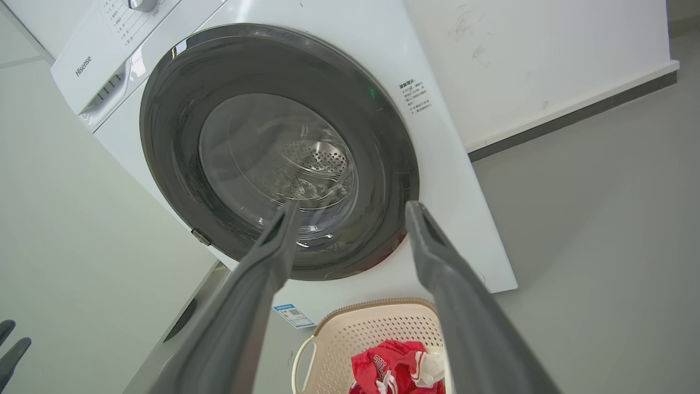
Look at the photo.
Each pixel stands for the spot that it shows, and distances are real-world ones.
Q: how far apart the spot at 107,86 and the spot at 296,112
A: ~332 millimeters
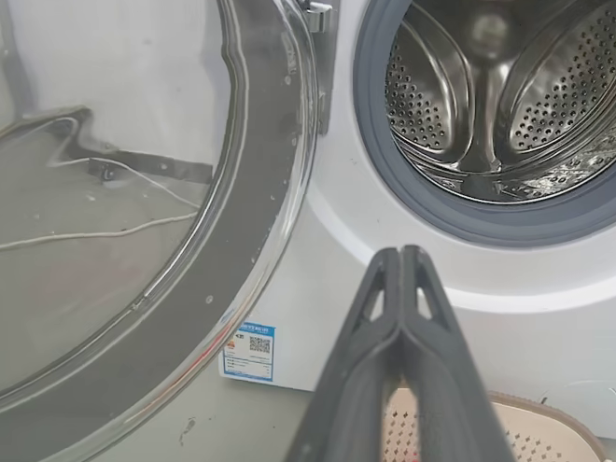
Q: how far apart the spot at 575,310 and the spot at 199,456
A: ~504 millimeters
